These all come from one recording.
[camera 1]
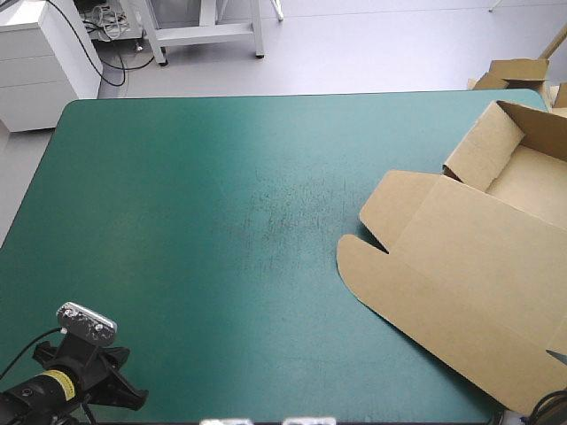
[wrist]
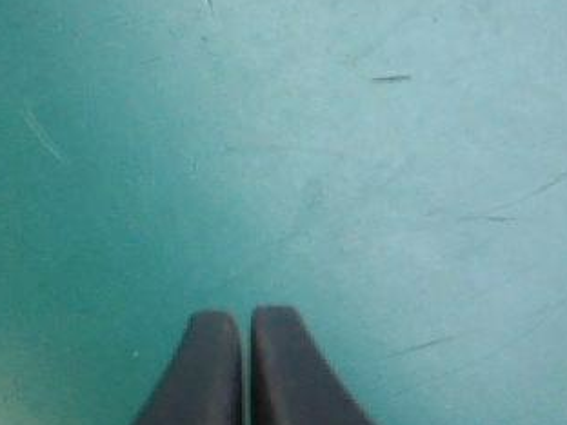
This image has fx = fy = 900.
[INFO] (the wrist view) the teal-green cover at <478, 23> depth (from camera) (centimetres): 23.1
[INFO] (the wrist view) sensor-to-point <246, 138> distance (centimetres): 23.6
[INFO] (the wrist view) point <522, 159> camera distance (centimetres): 23.0
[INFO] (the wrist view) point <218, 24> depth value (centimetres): 23.6
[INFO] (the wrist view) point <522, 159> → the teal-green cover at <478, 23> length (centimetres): 3.7
